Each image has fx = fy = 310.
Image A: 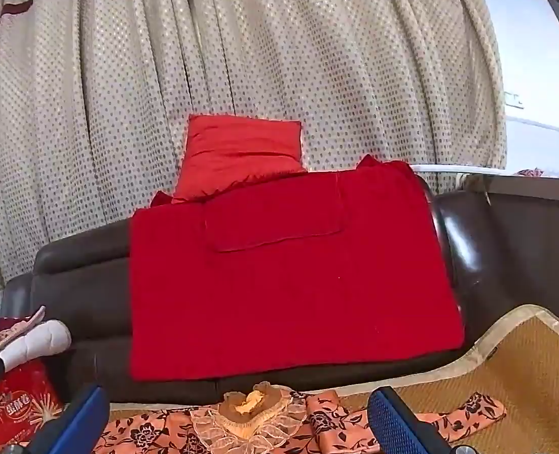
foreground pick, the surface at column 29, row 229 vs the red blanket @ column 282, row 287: The red blanket @ column 282, row 287
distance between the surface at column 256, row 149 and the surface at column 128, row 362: 74 centimeters
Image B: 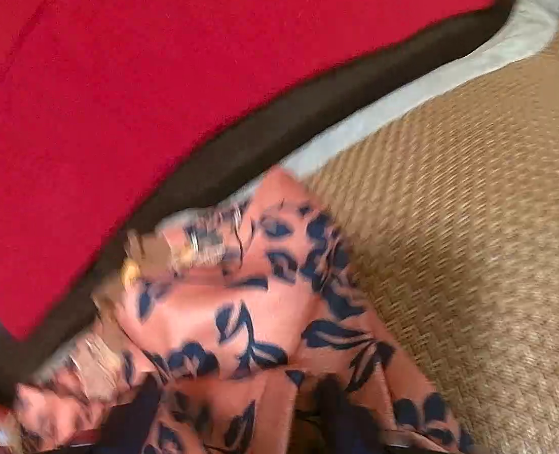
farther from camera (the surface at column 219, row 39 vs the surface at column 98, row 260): The surface at column 98, row 260
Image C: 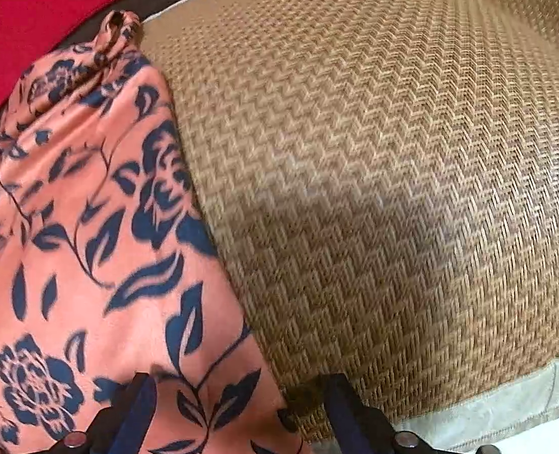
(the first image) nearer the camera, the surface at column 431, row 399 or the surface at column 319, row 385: The surface at column 431, row 399
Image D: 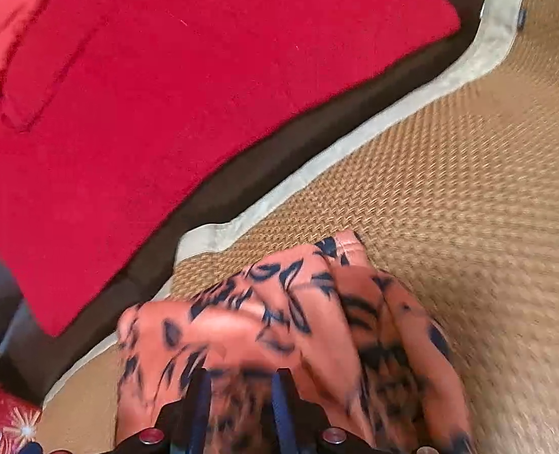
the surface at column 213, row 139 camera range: 35 centimeters
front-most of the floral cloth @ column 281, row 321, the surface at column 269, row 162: The floral cloth @ column 281, row 321
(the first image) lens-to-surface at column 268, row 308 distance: 73 centimeters
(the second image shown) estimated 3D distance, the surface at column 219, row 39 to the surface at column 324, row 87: 12 centimeters
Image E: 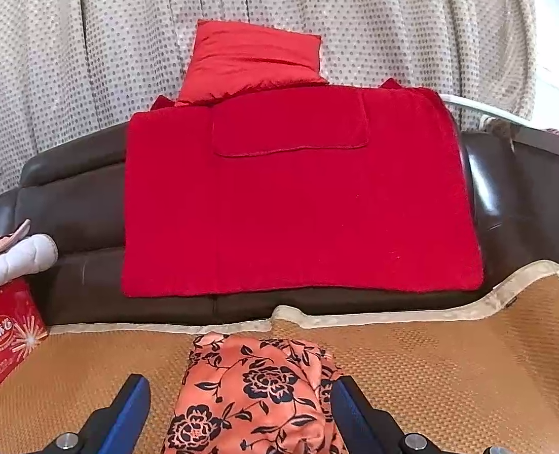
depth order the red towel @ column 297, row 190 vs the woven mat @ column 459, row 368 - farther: The red towel
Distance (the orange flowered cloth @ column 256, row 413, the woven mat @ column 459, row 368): 36 centimeters
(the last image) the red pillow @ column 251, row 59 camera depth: 74 centimeters
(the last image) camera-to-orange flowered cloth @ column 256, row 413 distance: 30 centimeters
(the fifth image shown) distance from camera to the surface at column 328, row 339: 52 centimeters
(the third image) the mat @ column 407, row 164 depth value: 12 centimeters
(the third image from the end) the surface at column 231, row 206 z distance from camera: 13 centimeters
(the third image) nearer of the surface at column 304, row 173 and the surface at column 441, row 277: The surface at column 441, row 277
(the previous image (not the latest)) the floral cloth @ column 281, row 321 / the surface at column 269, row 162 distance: 26 centimeters
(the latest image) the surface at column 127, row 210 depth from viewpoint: 65 centimeters
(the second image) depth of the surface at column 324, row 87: 30 centimeters
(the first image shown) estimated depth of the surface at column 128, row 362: 68 centimeters
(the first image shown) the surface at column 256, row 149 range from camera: 99 centimeters
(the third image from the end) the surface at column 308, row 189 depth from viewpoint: 13 centimeters
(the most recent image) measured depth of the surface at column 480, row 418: 32 centimeters
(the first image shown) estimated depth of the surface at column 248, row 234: 82 centimeters
